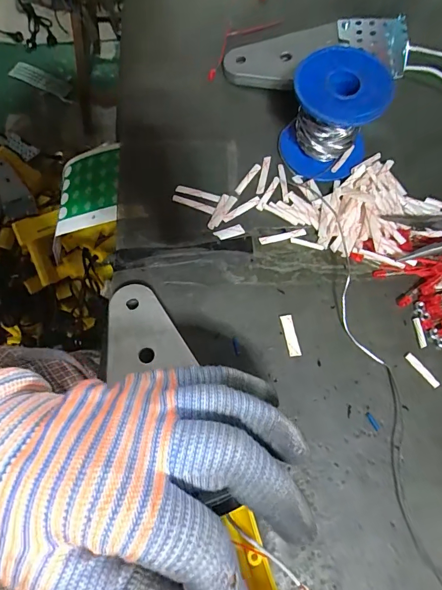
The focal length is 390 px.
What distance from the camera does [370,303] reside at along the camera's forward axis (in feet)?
0.878

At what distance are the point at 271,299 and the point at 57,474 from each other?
171mm

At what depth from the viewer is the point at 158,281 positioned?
267 mm

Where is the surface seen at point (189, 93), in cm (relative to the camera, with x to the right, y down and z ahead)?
(-2.6, -16.7, 32.7)

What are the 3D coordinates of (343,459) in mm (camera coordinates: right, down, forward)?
(73, 98, 233)

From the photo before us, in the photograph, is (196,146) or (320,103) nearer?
(320,103)

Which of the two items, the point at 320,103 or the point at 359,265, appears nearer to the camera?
the point at 320,103

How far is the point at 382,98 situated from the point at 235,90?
134 millimetres

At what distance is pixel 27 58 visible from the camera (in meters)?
1.409

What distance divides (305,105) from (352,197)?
73mm

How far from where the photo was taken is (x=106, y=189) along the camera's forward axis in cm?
30.2

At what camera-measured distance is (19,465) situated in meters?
0.134

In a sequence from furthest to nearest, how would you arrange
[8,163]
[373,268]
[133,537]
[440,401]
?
[8,163], [373,268], [440,401], [133,537]

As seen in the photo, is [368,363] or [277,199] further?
[277,199]

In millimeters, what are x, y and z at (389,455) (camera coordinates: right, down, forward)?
(100, 96, 233)

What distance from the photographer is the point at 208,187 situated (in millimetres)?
294

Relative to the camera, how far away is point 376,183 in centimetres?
29.3

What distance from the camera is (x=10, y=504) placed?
127mm

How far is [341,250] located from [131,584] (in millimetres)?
227

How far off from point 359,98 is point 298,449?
216 millimetres

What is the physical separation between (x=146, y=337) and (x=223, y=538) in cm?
13.0

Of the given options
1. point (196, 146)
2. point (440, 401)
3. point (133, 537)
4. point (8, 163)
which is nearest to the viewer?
point (133, 537)

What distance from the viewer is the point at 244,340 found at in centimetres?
25.7
